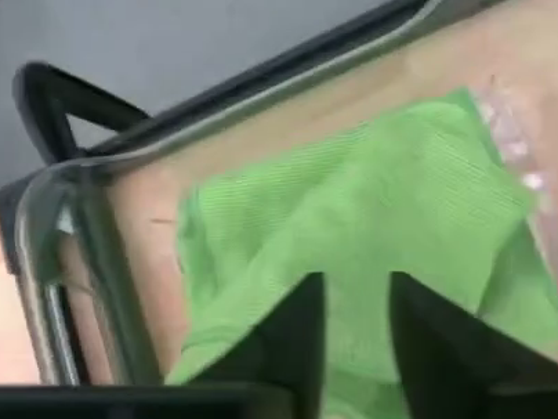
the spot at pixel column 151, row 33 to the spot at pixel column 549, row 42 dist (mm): 1260
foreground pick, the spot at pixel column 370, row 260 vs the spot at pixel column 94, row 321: spot at pixel column 370, row 260
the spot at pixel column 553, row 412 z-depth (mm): 42
